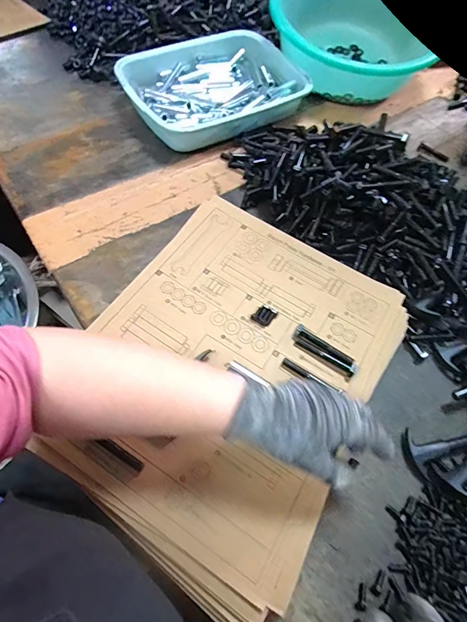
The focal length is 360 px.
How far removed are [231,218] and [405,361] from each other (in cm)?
30.7

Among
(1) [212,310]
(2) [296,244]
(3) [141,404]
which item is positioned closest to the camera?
(3) [141,404]

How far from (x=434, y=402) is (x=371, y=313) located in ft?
0.442

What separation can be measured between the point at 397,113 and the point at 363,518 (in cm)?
75.4

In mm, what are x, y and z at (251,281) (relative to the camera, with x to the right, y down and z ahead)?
(23, -39, 473)

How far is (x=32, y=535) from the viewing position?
208 mm

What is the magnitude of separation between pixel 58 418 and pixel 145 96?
0.632 m

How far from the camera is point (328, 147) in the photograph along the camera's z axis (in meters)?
0.514

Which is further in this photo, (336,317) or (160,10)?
(160,10)

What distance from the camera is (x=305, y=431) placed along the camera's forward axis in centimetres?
27.4

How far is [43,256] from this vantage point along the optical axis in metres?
0.507

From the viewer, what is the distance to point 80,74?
75.3 centimetres

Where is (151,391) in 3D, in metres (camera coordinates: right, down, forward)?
(-0.061, 0.060, 0.270)

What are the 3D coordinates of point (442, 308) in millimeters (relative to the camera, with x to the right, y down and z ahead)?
(292, -3, 506)

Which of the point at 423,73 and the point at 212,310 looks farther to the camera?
the point at 423,73

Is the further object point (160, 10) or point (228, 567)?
point (160, 10)

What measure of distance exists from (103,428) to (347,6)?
969mm

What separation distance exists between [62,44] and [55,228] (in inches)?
21.56

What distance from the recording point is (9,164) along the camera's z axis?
599 millimetres

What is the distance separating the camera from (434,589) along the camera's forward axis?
0.345 meters

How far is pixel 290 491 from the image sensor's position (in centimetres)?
35.5

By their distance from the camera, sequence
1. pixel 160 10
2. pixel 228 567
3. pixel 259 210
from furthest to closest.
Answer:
pixel 160 10
pixel 259 210
pixel 228 567

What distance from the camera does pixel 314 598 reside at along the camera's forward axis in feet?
1.126
